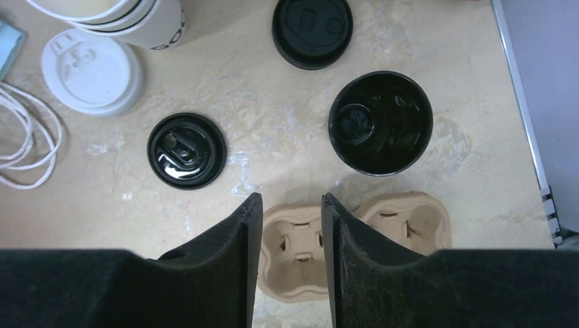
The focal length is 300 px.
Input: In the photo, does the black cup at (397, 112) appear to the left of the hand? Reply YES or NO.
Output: NO
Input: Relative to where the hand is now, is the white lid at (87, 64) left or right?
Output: left
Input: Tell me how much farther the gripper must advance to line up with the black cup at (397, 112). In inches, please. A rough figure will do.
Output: 5 inches
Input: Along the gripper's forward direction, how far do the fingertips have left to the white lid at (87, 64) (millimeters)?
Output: 186 millimeters
